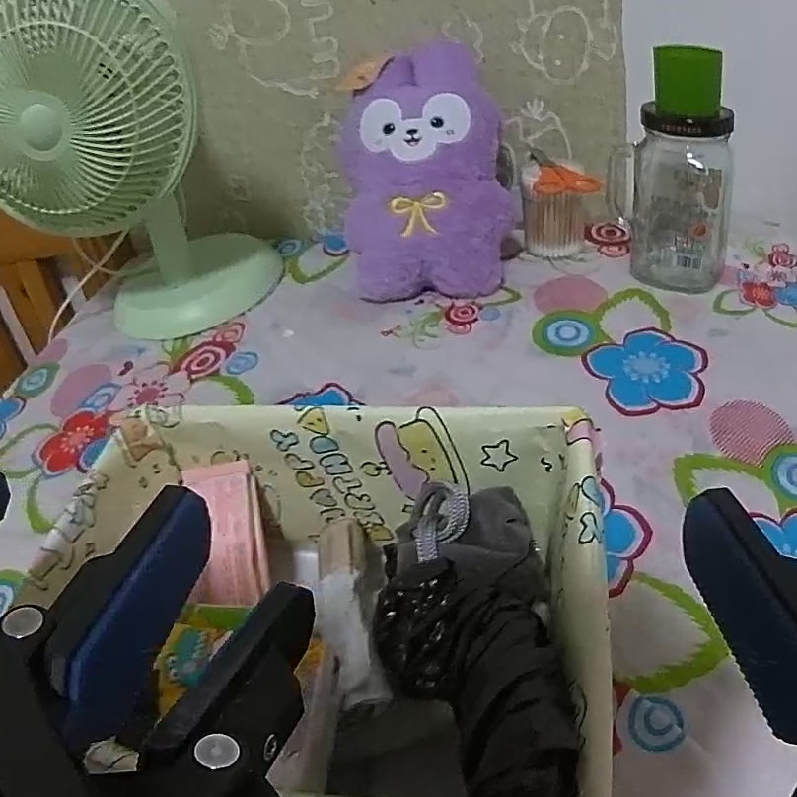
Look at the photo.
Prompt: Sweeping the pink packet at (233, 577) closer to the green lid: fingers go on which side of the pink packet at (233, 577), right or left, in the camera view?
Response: Left.

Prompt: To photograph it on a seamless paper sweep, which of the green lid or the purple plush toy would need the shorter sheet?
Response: The green lid.

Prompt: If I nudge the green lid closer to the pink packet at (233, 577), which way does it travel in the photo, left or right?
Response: Left.

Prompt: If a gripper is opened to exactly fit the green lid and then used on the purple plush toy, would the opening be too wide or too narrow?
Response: Too narrow.

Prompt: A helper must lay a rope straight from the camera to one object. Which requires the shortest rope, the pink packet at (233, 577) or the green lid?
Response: The pink packet.

